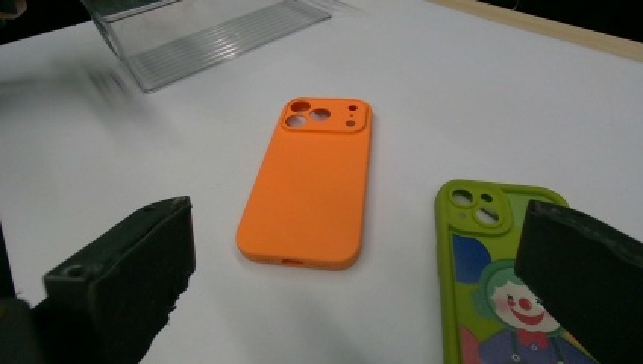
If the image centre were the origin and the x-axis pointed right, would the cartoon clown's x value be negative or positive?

positive

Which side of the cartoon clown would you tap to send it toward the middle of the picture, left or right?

right

